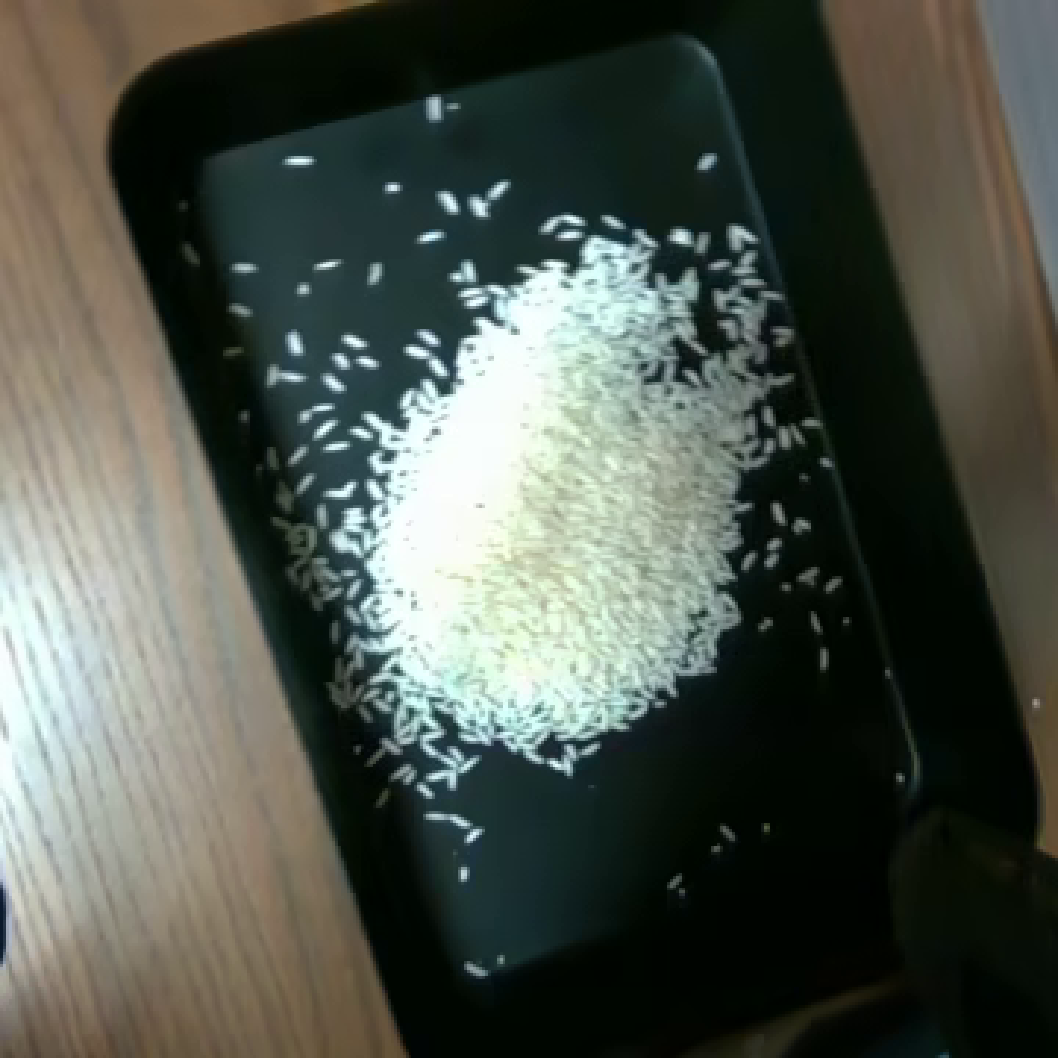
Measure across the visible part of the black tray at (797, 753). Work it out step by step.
Physical size ≈ 19.1 cm
Edges: (256, 598), (928, 405)
Size in the image = sqrt((928 - 256)^2 + (598 - 405)^2) = 699 px
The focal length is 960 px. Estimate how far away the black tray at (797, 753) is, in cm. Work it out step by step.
Depth = focal length * physical size / size in the image = 960 * 19.1 / 699 = 26.2 cm
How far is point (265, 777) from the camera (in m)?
0.271
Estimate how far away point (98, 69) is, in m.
0.258
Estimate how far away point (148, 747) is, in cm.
26.6
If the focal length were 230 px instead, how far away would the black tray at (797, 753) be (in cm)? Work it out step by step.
Depth = focal length * physical size / size in the image = 230 * 19.1 / 699 = 6.3 cm
